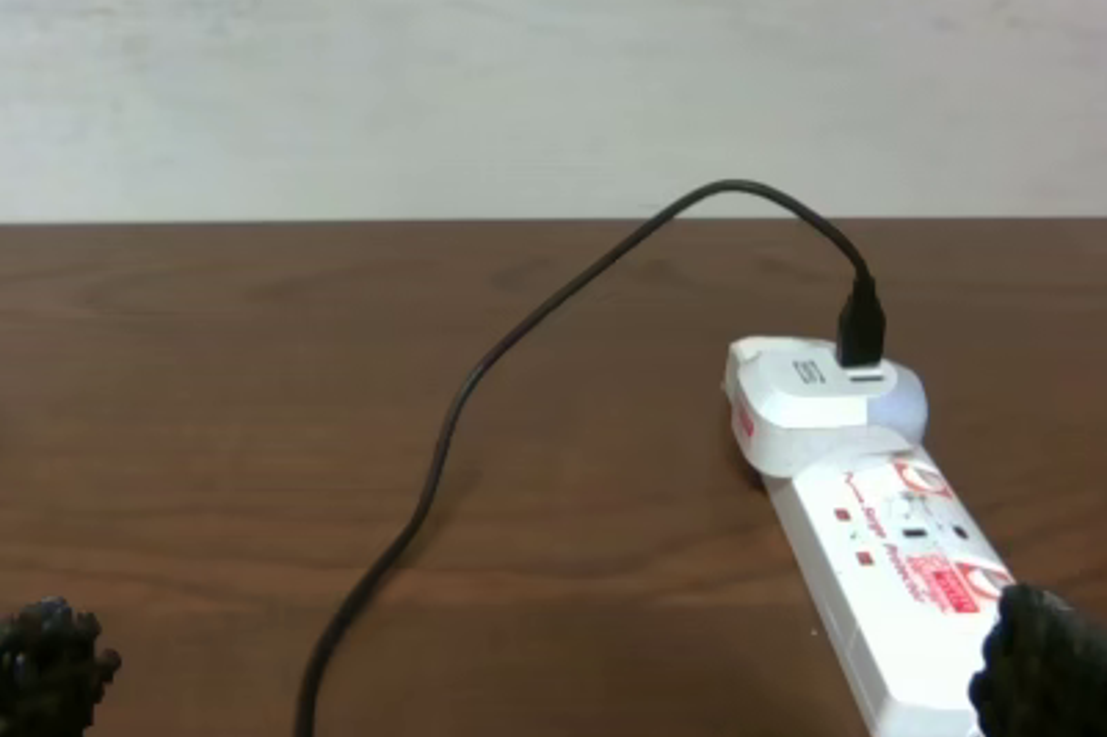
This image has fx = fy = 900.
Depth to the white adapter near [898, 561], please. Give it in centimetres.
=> 30.3 centimetres.
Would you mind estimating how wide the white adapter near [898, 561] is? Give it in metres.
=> 0.064 metres.
